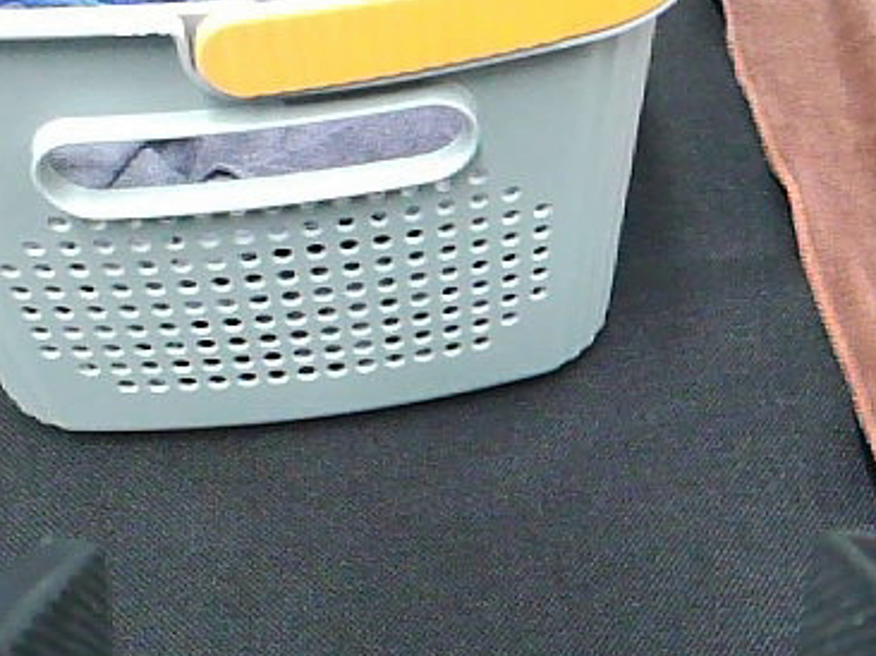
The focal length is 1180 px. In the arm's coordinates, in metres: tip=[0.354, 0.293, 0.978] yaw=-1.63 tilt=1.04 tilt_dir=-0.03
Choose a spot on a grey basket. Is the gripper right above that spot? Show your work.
Grey basket: pixel (288, 269)
Spot straight below the gripper: below the image
Offset right in the image ≈ -0.053 m
Offset up in the image ≈ 0.189 m
Image right, in the arm's axes = (cos(yaw), sin(yaw)) = (cos(-1.63), sin(-1.63)) = (-0.059, -0.998)
Image up, in the arm's axes = (-sin(yaw), cos(yaw)) = (0.998, -0.059)
Move = offset right × image right + offset up × image up = -0.053 × (-0.059, -0.998) + 0.189 × (0.998, -0.059) = (0.192, 0.042) m
New position = tip + move = (0.354, 0.293) + (0.192, 0.042) = (0.546, 0.335) m
Distance to move = √(0.192² + 0.042²) = 0.197 m
Lined up (within 0.02 m)? 0.197 ≥ 0.02, so no
